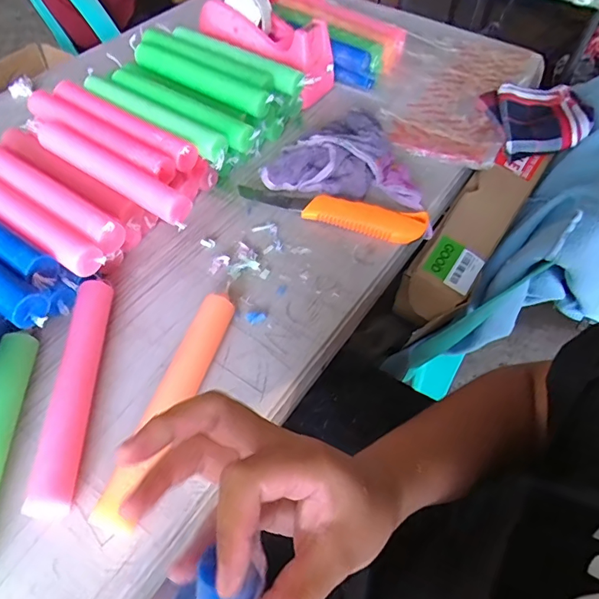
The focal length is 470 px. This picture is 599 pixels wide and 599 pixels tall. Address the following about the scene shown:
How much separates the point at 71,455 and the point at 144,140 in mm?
295

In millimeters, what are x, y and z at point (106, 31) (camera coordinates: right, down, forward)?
(-427, -593, 1028)

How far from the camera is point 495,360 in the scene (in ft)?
3.986

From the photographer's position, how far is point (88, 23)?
1020 mm

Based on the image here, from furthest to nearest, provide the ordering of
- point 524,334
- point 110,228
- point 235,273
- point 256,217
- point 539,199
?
point 524,334
point 539,199
point 256,217
point 235,273
point 110,228

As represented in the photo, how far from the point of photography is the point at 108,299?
1.385 ft

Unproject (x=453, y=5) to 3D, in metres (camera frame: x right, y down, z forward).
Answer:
(0.598, -1.137, 1.801)

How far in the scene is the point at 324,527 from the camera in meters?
0.210

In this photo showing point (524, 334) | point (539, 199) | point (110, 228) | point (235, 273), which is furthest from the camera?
point (524, 334)

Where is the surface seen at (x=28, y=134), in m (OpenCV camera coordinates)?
(-0.284, -0.172, 0.488)

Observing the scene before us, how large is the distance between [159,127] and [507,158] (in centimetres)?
41.0

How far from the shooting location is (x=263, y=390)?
392 mm

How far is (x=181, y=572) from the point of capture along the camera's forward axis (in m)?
0.194

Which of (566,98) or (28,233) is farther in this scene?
(566,98)

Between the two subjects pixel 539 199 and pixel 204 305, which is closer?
pixel 204 305

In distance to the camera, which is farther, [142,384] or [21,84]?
[21,84]

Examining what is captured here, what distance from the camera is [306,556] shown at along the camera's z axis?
20.1 centimetres

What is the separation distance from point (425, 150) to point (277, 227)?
0.212 m

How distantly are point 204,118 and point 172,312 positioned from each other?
20.4cm

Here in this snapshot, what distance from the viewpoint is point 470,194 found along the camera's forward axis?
584 mm

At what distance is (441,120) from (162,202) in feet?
1.286

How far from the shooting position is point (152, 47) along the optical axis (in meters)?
0.568

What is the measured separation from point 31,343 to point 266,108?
0.340 meters
